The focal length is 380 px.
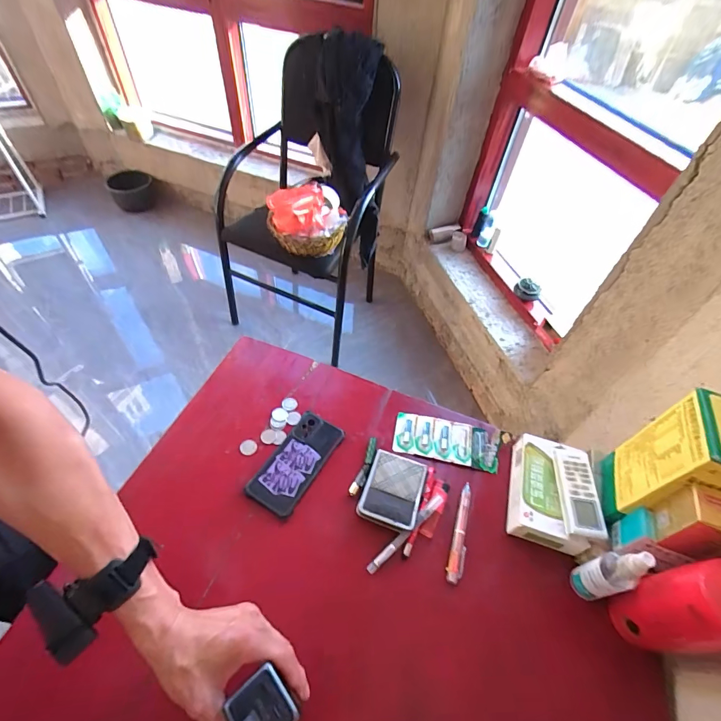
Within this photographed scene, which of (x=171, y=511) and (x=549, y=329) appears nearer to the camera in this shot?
(x=171, y=511)

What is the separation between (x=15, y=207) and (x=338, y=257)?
1.907 m

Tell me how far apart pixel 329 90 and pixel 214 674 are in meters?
1.440

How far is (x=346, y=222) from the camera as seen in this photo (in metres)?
1.197

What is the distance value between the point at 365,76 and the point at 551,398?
110.2 cm

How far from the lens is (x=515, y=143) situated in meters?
1.315

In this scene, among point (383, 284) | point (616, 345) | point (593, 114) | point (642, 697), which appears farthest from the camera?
point (383, 284)

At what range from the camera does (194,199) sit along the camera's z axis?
2128mm

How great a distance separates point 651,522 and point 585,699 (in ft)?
0.712

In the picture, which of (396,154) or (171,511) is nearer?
(171,511)

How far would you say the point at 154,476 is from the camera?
55.7 centimetres

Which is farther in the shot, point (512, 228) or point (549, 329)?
point (512, 228)

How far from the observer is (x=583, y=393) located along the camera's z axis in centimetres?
98.8

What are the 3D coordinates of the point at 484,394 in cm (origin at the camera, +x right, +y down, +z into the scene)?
(46.4, 12.8, 142.8)

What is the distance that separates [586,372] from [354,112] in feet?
3.535

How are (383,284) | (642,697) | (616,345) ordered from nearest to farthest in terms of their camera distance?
(642,697) < (616,345) < (383,284)

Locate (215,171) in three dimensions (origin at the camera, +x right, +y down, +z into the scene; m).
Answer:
(-0.751, -0.979, 1.974)

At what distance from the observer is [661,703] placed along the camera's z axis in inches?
17.32

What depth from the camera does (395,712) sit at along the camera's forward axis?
42.6 cm

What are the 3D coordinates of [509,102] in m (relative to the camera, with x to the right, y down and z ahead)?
(0.480, -0.829, 1.225)

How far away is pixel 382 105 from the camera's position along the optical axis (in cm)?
123.3

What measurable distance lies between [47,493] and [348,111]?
1.352 m

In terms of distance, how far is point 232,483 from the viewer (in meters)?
0.567
